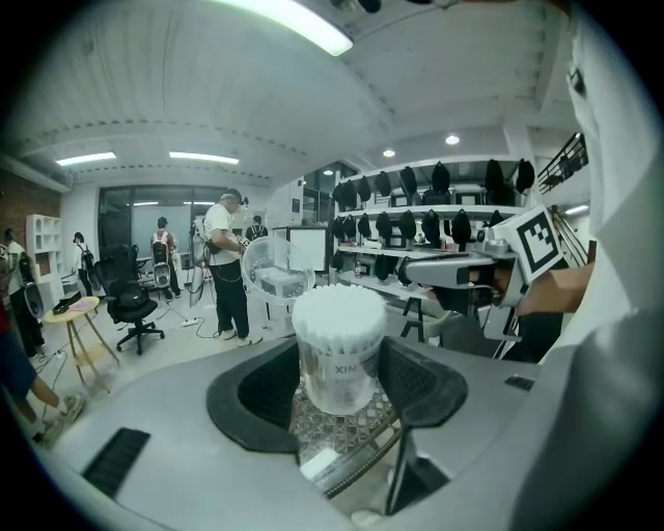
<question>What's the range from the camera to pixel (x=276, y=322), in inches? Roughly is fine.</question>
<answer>81 in</answer>
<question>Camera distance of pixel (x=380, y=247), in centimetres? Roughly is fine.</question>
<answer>166 cm</answer>
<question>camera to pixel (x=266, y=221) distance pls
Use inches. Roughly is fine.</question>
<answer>173 in</answer>
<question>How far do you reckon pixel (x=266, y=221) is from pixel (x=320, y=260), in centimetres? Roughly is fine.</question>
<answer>372 cm</answer>
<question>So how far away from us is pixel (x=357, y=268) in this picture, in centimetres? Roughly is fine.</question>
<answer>192 cm</answer>
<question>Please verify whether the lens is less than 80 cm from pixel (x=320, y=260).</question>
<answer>no</answer>
